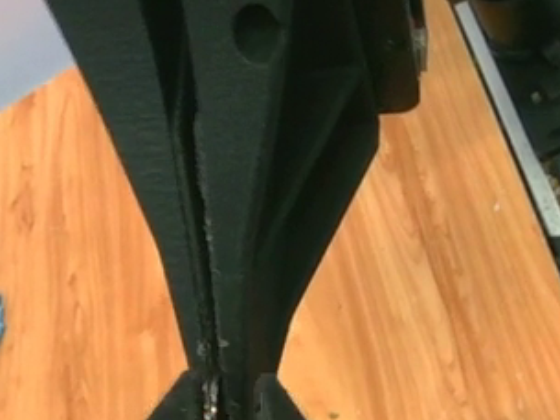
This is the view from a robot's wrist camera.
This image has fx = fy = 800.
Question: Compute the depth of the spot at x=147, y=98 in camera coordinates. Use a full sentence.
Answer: The camera is separated from the spot at x=147, y=98 by 5.3 in.

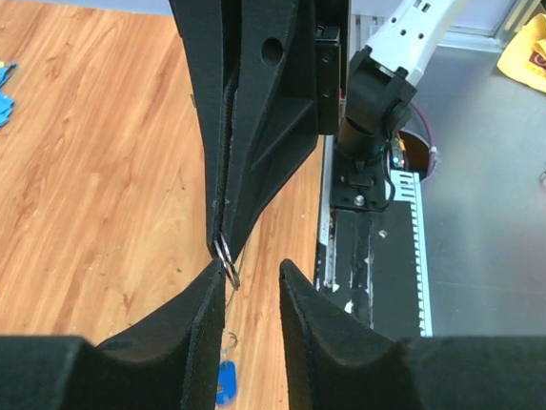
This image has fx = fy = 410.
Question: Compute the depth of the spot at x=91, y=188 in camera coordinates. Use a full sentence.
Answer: The camera is separated from the spot at x=91, y=188 by 20.4 in.

